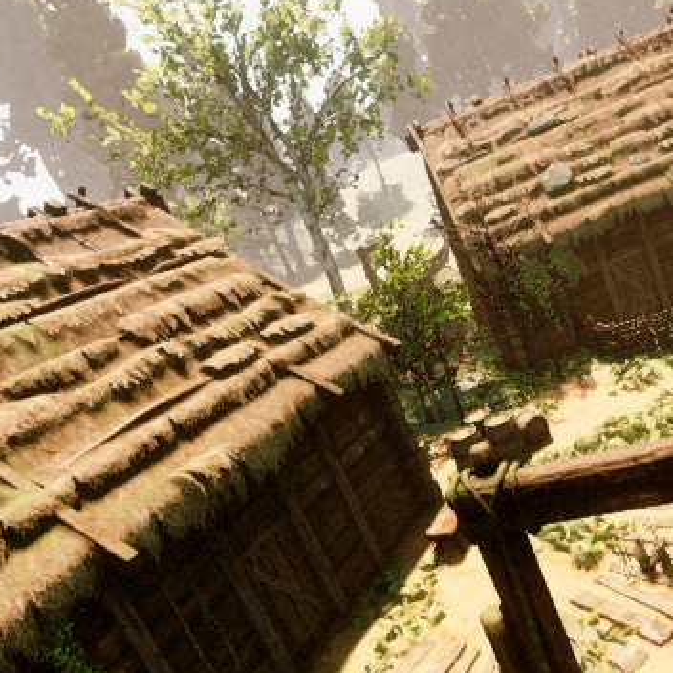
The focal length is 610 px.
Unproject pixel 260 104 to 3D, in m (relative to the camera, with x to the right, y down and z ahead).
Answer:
(-2.73, -8.98, 25.21)

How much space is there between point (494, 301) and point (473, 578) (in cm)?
935

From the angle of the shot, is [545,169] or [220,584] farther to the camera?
[545,169]

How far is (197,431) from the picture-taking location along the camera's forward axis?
28.8 feet

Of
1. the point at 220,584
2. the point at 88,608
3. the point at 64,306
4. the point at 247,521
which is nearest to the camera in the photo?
the point at 88,608

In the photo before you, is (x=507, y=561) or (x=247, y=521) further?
(x=247, y=521)

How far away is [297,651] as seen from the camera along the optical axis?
9.09m

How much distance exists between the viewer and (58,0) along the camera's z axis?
81773 millimetres

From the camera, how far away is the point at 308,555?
959 cm

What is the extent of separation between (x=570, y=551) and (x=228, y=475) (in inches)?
201

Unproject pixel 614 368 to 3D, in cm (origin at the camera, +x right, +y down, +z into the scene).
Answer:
(691, 79, 1427)

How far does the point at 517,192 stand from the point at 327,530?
39.7 feet

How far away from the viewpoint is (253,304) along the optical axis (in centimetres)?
1158

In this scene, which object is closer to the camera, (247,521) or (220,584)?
(220,584)

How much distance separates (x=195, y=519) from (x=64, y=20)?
89206 millimetres

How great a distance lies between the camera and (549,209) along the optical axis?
55.7 ft

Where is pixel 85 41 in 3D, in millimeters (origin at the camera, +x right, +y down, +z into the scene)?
(-29882, -35873, 83060)

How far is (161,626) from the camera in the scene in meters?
7.63

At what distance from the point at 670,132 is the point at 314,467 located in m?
14.6

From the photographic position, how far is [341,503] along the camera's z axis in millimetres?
10292

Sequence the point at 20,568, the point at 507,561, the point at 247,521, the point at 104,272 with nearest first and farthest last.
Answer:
the point at 507,561 < the point at 20,568 < the point at 247,521 < the point at 104,272

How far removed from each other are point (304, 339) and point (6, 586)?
18.7 feet

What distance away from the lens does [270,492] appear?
9.33 metres
